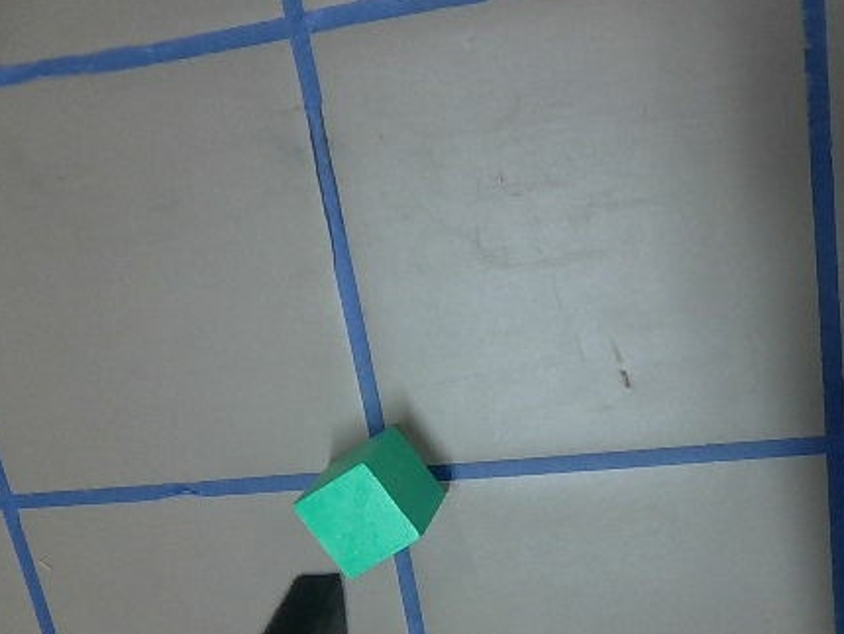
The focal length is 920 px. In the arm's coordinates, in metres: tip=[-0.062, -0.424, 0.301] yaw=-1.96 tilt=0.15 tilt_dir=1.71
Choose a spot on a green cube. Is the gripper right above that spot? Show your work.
Green cube: pixel (375, 497)
Where the gripper would land: (674, 268)
Offset right in the image ≈ -0.142 m
Offset up in the image ≈ -0.106 m
Image right, in the arm's axes = (cos(yaw), sin(yaw)) = (cos(-1.96), sin(-1.96)) = (-0.379, -0.925)
Image up, in the arm's axes = (-sin(yaw), cos(yaw)) = (0.925, -0.379)
Move = offset right × image right + offset up × image up = -0.142 × (-0.379, -0.925) + (-0.106) × (0.925, -0.379) = (-0.044, 0.172) m
Goal = tip + move = (-0.062, -0.424) + (-0.044, 0.172) = (-0.106, -0.252) m
Length of the move = √((-0.044)² + 0.172²) = 0.178 m
Lined up (within 0.02 m)? 0.178 ≥ 0.02, so no
